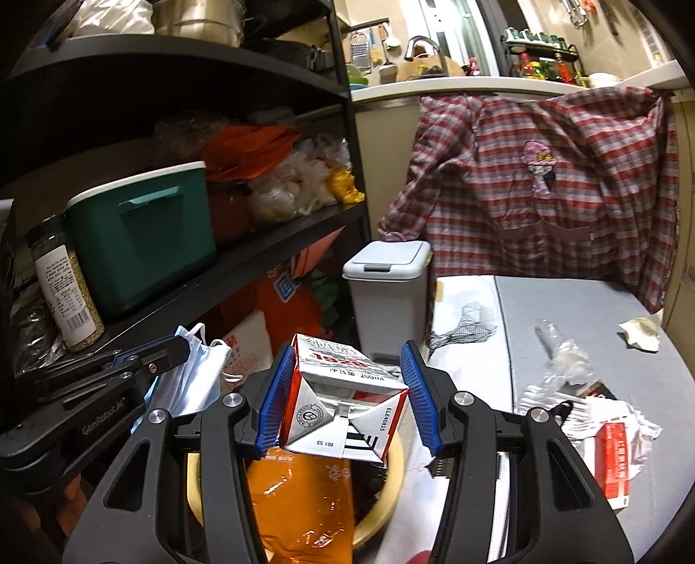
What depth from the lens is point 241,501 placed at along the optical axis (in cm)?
4.0

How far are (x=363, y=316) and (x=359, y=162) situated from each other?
451 mm

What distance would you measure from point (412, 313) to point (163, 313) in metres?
0.530

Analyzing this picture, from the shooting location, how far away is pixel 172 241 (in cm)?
29.6

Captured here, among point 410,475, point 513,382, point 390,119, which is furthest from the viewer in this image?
point 390,119

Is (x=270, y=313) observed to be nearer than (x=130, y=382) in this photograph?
No

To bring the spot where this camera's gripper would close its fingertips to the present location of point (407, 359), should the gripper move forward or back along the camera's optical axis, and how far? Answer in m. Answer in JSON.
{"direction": "back", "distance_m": 0.019}

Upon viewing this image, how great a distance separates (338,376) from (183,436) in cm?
6.0

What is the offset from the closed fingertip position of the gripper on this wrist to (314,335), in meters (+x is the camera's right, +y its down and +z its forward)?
(-0.085, 0.091, 0.535)

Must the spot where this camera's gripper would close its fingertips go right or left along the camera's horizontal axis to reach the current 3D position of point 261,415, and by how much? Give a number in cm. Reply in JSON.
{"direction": "left", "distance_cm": 2.7}

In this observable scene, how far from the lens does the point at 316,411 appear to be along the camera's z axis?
0.297ft

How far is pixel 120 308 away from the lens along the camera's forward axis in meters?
0.234

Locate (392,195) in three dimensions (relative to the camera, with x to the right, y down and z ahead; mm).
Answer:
(134, -264, 755)

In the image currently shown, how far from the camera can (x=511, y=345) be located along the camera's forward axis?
0.336 m

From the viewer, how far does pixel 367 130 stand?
0.701 meters

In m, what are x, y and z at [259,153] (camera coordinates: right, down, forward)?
(-0.171, -0.253, 0.452)

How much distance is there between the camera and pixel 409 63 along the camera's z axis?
891mm

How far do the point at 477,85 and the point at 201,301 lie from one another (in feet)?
2.639

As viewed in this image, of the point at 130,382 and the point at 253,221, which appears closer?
the point at 130,382

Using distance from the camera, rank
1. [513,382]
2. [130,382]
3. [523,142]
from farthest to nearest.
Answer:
[523,142] > [513,382] > [130,382]

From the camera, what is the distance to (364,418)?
9.3cm

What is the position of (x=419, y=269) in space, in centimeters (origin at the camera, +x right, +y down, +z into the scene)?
(16.1, -3.5, 58.7)

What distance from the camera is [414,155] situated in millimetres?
655

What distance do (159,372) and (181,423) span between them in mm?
68

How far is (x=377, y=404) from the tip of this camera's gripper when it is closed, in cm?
3.5

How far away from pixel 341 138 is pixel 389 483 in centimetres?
82.2

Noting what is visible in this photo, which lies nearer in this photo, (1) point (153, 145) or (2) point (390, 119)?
(1) point (153, 145)
